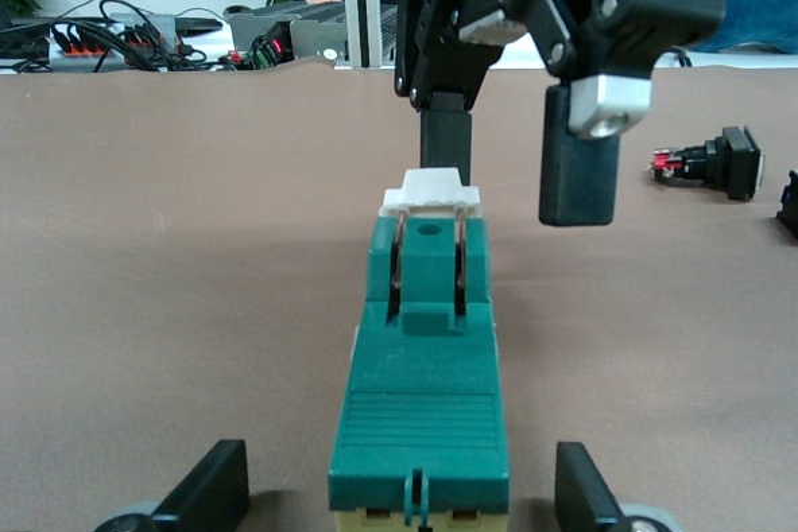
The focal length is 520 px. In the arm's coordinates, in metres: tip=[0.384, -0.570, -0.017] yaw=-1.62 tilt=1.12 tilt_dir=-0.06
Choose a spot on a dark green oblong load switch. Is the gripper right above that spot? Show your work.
Dark green oblong load switch: at (421, 404)
Where the gripper would land: (402, 472)
Offset right in the picture ~ 0.006 m
Offset up in the picture ~ -0.008 m, after correcting for the viewing angle (in raw pixels, the point is above the landing spot)
Picture right, in the arm's axes = (cos(yaw), sin(yaw)) = (cos(-1.62), sin(-1.62)) = (-0.049, -0.999)
Picture up, in the arm's axes = (-sin(yaw), cos(yaw)) = (0.999, -0.049)
Move = offset right * picture right + offset up * picture up = 0.006 * (-0.049, -0.999) + (-0.008) * (0.999, -0.049) = (-0.008, -0.006) m
New position = tip + move = (0.384, -0.570) + (-0.008, -0.006) = (0.376, -0.576) m
Distance to move = sqrt((-0.008)**2 + (-0.006)**2) = 0.010 m
Lined up (within 0.02 m)? 0.010 < 0.02, so yes
